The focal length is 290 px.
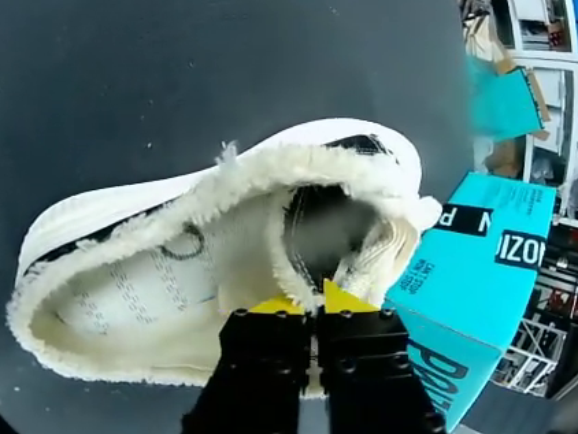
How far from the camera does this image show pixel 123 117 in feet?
0.39

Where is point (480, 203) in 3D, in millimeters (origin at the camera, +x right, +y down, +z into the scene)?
(263, -12, 336)

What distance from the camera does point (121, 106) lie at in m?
0.12

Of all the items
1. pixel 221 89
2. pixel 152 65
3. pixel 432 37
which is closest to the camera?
pixel 152 65

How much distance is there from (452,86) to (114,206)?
1.295 ft

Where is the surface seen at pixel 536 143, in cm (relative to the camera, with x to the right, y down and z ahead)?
(173.7, -46.5, 142.7)

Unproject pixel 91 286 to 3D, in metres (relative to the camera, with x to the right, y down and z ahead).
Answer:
(-0.096, 0.037, 0.113)

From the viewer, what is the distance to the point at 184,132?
0.459ft

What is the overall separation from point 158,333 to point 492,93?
1.81m

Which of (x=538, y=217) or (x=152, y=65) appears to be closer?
(x=152, y=65)

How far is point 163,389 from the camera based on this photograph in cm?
17.1

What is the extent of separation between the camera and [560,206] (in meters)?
1.42

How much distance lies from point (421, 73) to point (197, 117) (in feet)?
0.80

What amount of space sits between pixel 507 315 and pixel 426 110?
0.778 ft

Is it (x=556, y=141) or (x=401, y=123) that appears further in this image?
(x=556, y=141)

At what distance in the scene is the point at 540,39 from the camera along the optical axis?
1.05 metres

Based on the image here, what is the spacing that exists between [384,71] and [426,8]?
0.13 meters

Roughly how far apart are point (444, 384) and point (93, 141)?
0.41 meters

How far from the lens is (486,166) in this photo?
6.014 feet

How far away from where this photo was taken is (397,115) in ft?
0.81

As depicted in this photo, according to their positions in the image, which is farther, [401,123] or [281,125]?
[401,123]

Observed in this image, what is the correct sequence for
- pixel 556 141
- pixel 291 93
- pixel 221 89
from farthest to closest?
pixel 556 141
pixel 291 93
pixel 221 89

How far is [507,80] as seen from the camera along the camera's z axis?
1.13m
